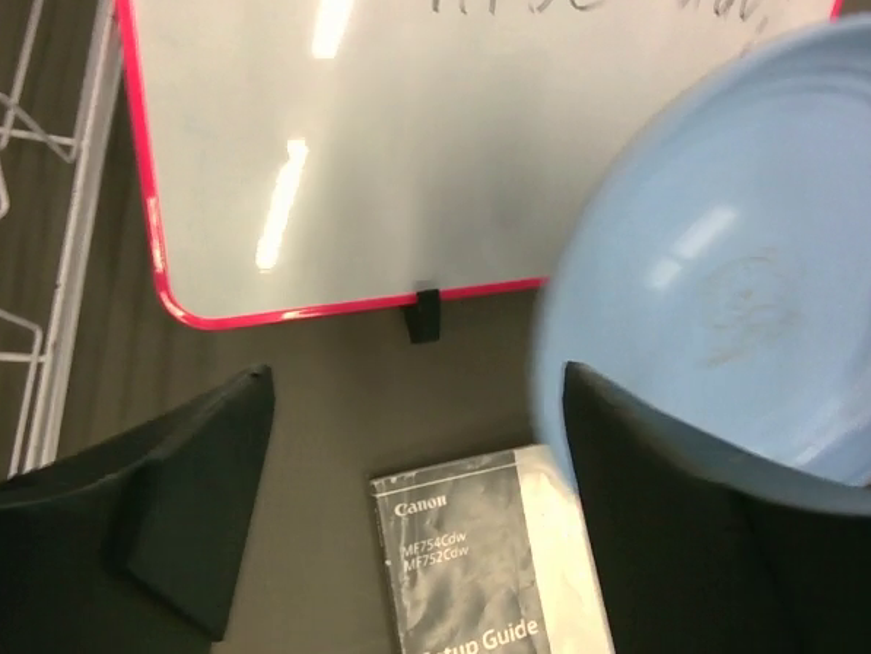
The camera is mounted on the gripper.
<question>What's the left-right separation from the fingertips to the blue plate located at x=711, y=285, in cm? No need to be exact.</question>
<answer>right 11 cm</answer>
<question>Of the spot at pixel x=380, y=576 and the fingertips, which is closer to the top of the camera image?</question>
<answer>the fingertips</answer>
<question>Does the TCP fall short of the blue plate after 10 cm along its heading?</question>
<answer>nope</answer>
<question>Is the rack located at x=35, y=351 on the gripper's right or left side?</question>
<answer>left</answer>
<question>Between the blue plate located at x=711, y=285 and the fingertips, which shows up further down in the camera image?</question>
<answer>the fingertips</answer>
